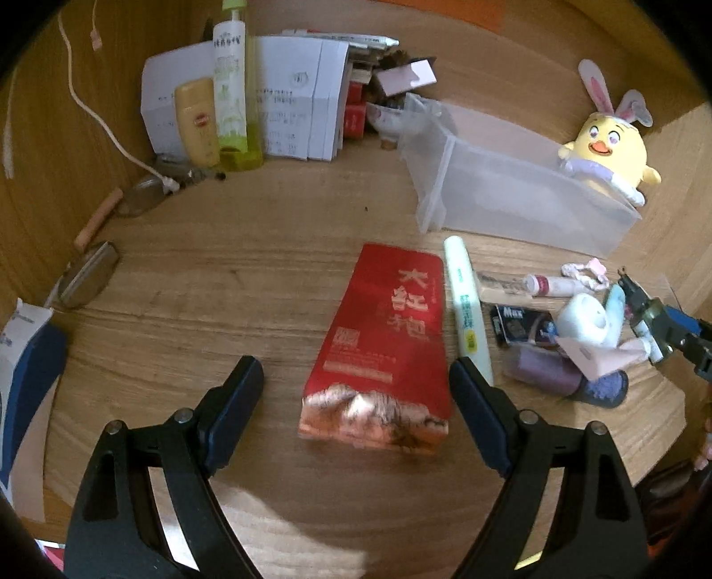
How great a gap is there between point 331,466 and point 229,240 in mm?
158

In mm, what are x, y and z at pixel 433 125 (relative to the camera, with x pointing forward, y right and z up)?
(170, 57, 119)

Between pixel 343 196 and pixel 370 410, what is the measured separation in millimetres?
184

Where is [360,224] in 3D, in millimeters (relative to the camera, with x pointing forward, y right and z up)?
(202, 4, 48)

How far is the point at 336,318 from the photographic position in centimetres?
12.8

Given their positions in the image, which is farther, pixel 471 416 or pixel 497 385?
pixel 497 385

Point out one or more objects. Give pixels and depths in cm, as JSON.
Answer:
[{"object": "red tea packet", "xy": [382, 338], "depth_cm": 12.0}]

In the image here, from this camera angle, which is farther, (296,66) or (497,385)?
(296,66)

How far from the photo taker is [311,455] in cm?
9.8

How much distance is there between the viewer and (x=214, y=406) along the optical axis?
72mm

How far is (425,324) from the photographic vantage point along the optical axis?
5.32 inches

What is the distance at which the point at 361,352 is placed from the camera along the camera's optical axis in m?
0.109

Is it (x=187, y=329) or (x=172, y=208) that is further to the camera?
(x=172, y=208)

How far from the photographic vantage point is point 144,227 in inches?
7.22

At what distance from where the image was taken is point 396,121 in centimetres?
28.6

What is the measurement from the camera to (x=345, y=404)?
0.089 metres

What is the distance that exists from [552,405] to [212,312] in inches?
7.94

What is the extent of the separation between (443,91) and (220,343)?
17.33 inches
